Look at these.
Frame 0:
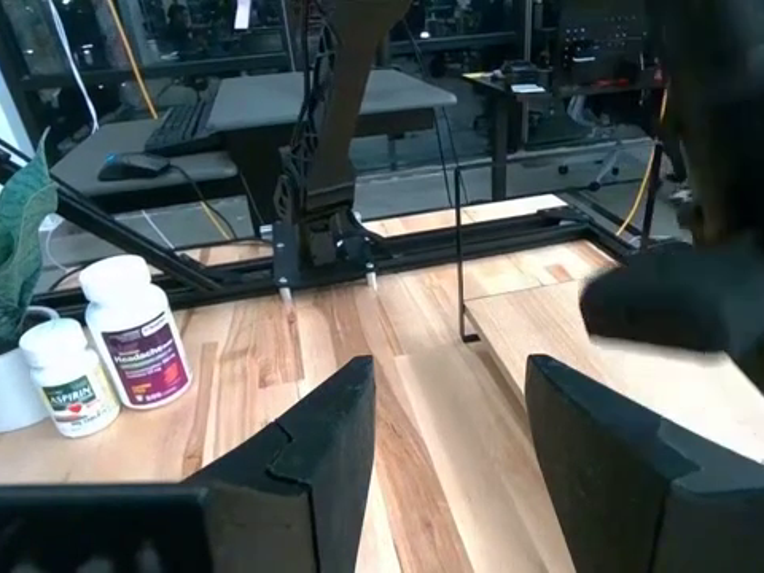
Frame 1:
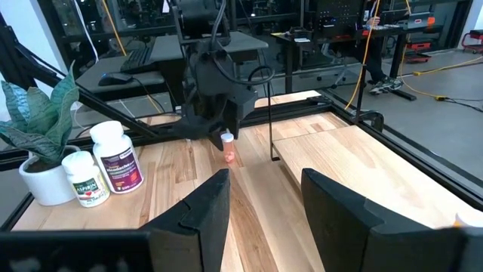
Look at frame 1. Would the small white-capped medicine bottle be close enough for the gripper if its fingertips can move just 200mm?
No
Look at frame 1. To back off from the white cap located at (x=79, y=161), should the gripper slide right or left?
right
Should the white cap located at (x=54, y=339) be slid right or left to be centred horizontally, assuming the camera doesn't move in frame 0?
right
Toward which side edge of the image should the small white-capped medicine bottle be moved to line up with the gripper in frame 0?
right
